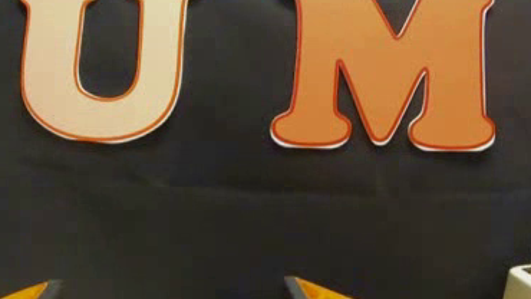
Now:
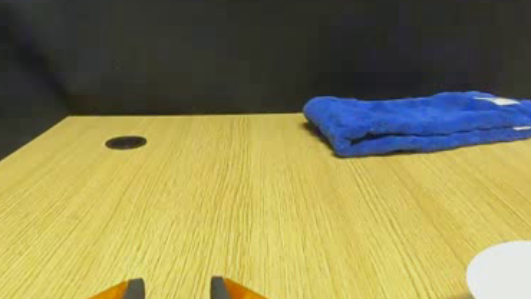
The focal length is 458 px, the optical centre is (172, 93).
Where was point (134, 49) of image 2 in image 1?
[30, 272]
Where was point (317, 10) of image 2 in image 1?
[202, 263]
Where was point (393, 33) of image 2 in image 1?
[275, 287]
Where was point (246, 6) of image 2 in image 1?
[134, 252]
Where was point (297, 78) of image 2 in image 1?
out of view
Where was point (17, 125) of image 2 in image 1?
out of view
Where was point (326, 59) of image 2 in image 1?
out of view
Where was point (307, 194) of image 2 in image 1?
out of view
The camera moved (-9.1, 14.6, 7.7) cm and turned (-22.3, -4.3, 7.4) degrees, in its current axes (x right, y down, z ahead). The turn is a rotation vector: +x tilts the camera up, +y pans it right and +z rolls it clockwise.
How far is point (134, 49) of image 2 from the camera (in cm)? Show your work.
Same point in image 1: (30, 272)
Lens distortion: too large to triangulate
Depth by eye ≈ 68.1 cm
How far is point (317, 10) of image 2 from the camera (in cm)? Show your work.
Same point in image 1: (202, 263)
Lens distortion: too large to triangulate
Depth by eye ≈ 61.9 cm
